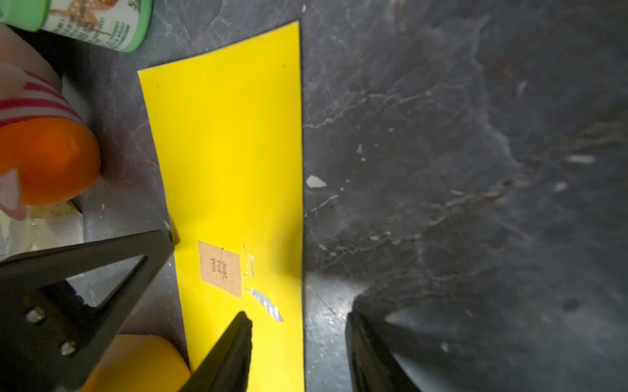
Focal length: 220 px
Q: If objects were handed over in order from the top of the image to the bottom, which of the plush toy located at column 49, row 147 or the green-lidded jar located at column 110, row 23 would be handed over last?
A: The plush toy.
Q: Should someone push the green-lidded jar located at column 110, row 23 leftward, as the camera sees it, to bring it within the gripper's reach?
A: No.
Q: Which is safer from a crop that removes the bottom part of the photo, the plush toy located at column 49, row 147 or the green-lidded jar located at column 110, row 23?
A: The green-lidded jar.
